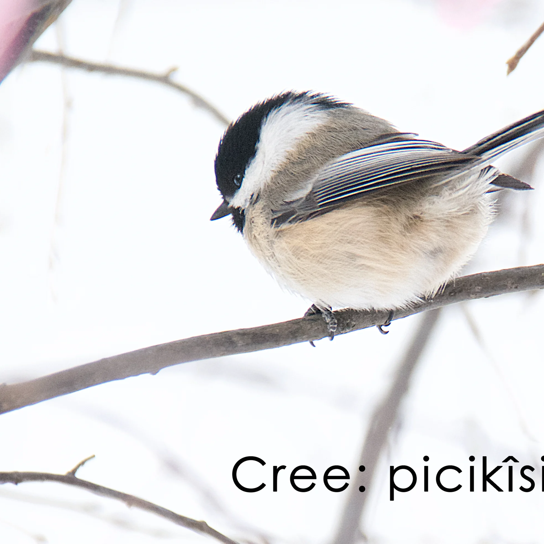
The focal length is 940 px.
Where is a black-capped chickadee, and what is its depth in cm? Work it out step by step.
Position in the image: (362, 199)
Opposite edges: (223, 201), (530, 187)
Size in pixels = sqrt((530 - 223)**2 + (201 - 187)**2) = 307 px
Real size ~ 9.7 cm
Depth = focal length * real size / size in pixels = 940 * 9.7 / 307 = 29.7 cm
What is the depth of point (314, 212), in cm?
30.0
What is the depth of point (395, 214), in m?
0.293
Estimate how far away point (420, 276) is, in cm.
28.8
